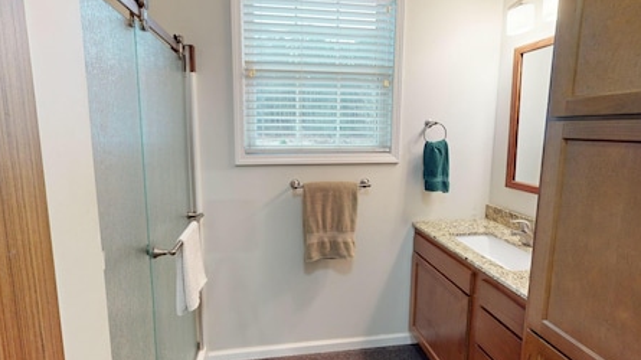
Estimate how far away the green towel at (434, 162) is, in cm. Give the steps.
Opposite edges: (436, 140), (435, 192)
True span: about 31.2 cm
Apparent span = sqrt((436 - 435)^2 + (192 - 140)^2) = 52 px
Focal length: about 340 px
Depth = focal length * true span / apparent span = 340 * 31.2 / 52 = 204.0 cm
